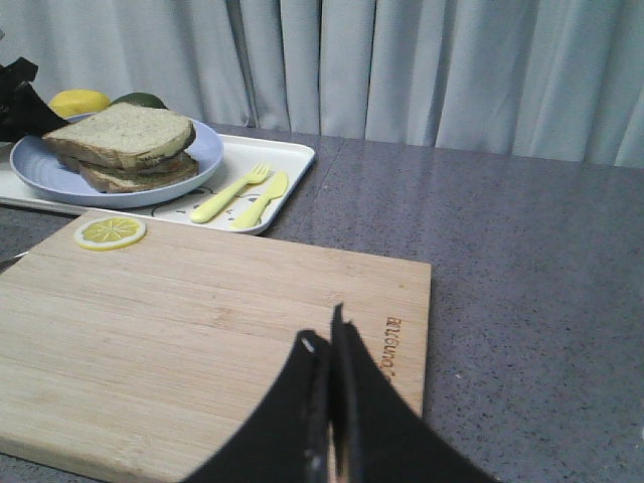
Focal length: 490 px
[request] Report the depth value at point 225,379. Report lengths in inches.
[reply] Estimated at 12.0 inches.
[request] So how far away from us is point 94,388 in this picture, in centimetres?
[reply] Roughly 29.4 centimetres.
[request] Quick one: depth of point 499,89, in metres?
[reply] Depth: 0.705 metres.
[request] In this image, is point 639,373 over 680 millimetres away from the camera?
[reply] No
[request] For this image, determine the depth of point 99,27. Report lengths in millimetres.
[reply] 784 millimetres, roughly.
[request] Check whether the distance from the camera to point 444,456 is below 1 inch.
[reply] No
